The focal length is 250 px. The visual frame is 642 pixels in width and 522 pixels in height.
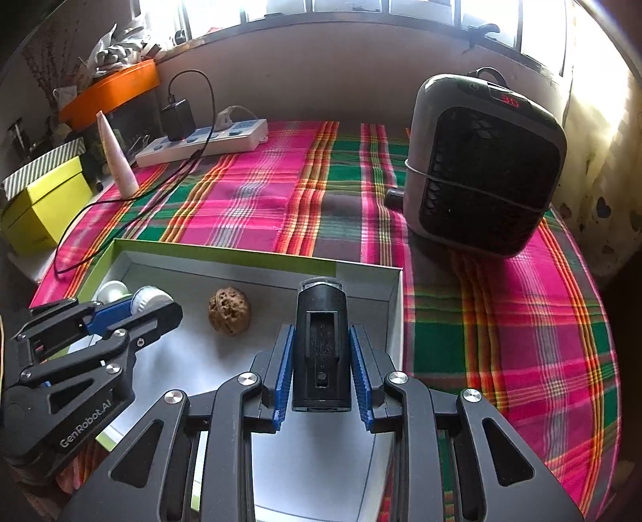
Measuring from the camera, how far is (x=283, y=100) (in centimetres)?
41.1

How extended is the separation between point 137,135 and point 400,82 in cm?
57.4

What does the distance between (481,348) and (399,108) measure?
0.439 meters

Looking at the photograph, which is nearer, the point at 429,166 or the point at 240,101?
the point at 429,166

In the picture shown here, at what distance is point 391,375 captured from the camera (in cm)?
8.0

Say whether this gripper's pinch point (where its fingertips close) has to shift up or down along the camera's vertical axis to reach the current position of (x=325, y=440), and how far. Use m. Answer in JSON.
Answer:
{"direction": "down", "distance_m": 0.055}

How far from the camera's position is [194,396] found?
0.232 ft

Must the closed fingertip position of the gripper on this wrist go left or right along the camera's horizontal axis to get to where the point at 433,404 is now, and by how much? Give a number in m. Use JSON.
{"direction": "right", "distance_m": 0.037}

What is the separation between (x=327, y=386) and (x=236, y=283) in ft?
0.351

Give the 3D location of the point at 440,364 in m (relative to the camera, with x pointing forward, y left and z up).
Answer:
(0.131, -0.075, -0.059)

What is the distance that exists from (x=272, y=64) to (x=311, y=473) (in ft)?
1.889

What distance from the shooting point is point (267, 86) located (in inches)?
15.34

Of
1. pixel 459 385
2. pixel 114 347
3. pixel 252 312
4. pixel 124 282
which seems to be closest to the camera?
pixel 114 347

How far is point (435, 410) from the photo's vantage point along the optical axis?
6.5 cm

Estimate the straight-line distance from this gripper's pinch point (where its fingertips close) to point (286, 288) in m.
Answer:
0.049

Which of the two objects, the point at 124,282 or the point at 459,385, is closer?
the point at 459,385

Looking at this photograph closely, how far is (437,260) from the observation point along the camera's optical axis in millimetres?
179

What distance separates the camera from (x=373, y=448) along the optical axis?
104mm

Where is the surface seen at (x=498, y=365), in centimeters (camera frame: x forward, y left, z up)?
(12.4, -12.0, -6.4)

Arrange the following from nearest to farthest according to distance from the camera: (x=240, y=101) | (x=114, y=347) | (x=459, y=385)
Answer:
(x=114, y=347) < (x=459, y=385) < (x=240, y=101)

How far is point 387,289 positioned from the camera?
0.480 ft

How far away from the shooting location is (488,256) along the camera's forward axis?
0.172 meters

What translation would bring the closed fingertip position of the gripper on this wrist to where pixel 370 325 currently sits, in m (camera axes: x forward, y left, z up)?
(0.019, -0.031, 0.002)

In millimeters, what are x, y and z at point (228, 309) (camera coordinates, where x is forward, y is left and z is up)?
(135, 52, -23)

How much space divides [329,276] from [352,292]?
19 millimetres

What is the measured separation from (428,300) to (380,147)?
23.8 centimetres

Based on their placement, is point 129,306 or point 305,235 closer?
point 129,306
